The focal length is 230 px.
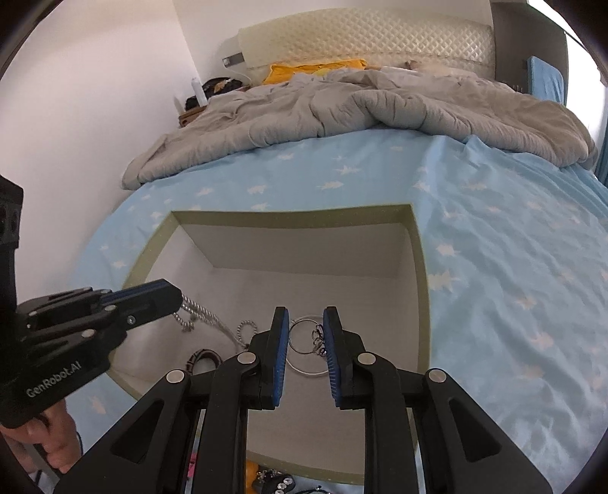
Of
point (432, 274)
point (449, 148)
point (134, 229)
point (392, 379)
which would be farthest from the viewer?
point (134, 229)

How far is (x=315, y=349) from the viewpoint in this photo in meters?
0.211

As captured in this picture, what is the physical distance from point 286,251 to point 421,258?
13.3 centimetres

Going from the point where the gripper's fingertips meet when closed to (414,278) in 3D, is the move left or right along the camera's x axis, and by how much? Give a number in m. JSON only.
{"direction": "right", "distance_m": 0.074}

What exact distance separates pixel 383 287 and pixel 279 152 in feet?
1.269

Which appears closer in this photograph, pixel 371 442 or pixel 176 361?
pixel 371 442

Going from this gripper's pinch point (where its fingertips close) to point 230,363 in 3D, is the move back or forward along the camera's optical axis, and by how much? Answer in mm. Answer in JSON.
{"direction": "back", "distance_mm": 56}

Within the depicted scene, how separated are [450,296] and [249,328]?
21.9cm

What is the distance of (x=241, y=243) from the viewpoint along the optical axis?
234 mm

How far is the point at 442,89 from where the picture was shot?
0.550m

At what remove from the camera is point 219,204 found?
0.403 metres

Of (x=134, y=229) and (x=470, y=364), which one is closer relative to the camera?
(x=470, y=364)

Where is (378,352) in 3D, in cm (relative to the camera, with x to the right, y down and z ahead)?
(7.1, 9.2, 19.5)

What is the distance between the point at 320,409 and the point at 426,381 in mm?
150

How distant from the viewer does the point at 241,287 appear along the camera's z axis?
27.3 cm

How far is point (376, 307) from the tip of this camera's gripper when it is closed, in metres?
0.120

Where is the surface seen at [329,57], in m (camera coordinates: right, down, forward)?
(0.170, -1.200, 1.055)

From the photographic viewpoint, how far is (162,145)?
67.2 cm

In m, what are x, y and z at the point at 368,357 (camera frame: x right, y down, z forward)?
(0.024, 0.038, 0.076)

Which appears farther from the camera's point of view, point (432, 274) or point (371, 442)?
point (432, 274)

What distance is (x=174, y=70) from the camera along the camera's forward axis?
1073 millimetres

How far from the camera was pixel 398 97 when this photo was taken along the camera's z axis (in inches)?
15.48

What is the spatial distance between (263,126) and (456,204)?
1.436 ft

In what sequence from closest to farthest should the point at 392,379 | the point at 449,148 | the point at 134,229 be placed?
the point at 392,379 → the point at 449,148 → the point at 134,229

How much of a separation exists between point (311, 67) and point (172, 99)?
0.940 m

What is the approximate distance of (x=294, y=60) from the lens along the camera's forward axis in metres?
1.107

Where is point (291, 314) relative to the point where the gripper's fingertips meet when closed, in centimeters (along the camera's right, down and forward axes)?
(-1.2, 2.8, 11.0)
